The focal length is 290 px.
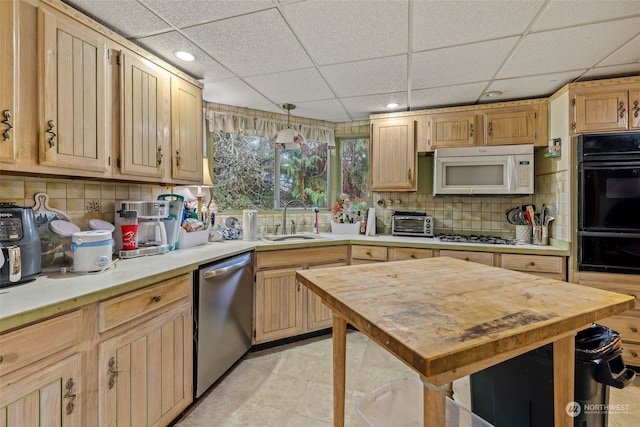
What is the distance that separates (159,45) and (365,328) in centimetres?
205

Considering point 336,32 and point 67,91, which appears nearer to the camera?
point 67,91

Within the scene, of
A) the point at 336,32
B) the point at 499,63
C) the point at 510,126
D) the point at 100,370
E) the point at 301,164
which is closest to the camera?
the point at 100,370

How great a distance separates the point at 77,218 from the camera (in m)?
1.76

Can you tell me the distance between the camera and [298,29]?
166 centimetres

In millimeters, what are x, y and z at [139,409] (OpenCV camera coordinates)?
(-850, 923, 1365)

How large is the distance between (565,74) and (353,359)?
9.01 ft

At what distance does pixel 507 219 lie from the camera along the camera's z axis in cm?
302

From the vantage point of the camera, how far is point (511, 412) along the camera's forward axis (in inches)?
53.2

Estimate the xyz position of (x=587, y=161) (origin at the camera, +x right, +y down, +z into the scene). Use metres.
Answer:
(2.04, -0.40, 2.21)

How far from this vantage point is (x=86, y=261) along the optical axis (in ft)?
4.66

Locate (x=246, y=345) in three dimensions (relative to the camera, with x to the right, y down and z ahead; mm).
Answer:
(-590, 1059, 2326)

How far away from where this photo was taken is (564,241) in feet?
7.77

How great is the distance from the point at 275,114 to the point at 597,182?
2912 millimetres

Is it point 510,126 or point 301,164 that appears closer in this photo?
point 510,126

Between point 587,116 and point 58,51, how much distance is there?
11.2 ft

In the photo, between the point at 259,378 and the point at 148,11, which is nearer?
the point at 148,11

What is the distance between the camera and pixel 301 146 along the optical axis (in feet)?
10.0

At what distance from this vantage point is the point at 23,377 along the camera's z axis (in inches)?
37.5

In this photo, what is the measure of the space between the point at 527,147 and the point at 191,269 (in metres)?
2.96

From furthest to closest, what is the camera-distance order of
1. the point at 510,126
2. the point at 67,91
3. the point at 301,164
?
the point at 301,164 > the point at 510,126 > the point at 67,91

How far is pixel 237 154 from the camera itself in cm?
312

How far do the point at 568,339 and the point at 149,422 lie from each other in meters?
1.87
